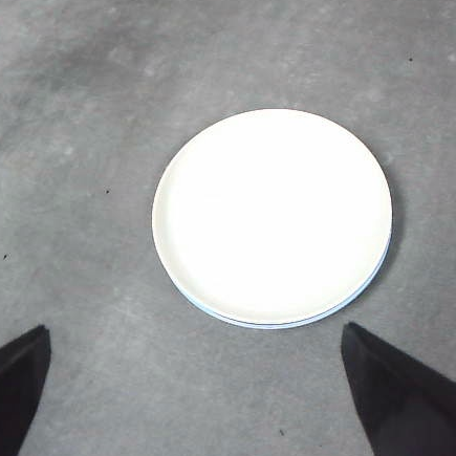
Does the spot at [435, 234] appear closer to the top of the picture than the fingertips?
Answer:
Yes.
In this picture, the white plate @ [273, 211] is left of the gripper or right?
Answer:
Right.
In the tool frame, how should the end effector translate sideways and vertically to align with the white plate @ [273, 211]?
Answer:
You'd move 7.1 centimeters right and 7.3 centimeters down.
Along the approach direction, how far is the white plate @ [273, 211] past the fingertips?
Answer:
The white plate @ [273, 211]: 30.7 centimeters.
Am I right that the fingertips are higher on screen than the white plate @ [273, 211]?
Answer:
No.
